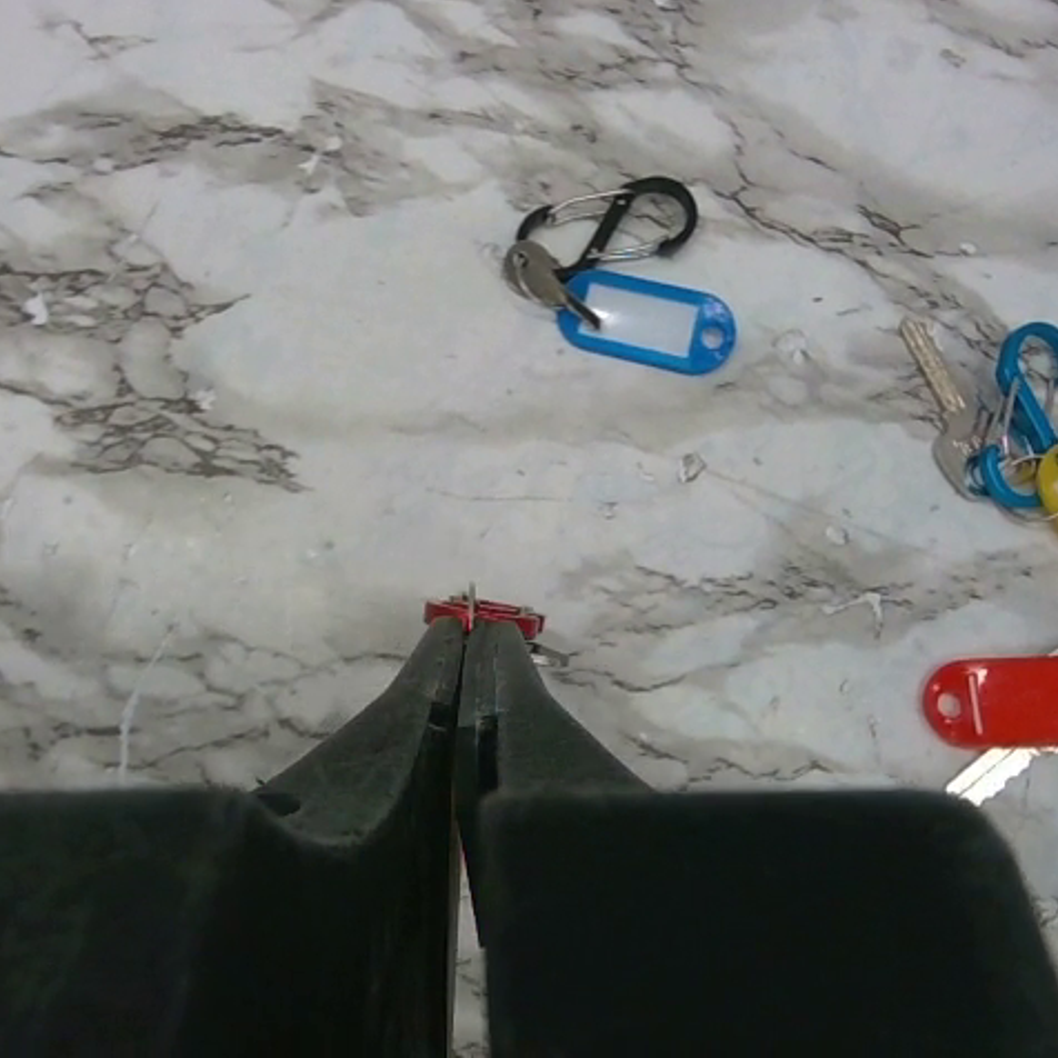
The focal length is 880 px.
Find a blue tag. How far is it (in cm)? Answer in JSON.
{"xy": [663, 325], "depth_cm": 23.5}
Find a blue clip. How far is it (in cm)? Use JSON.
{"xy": [1032, 434], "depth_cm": 22.9}
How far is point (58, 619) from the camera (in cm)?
22.3
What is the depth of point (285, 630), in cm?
22.2
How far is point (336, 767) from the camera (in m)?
0.084
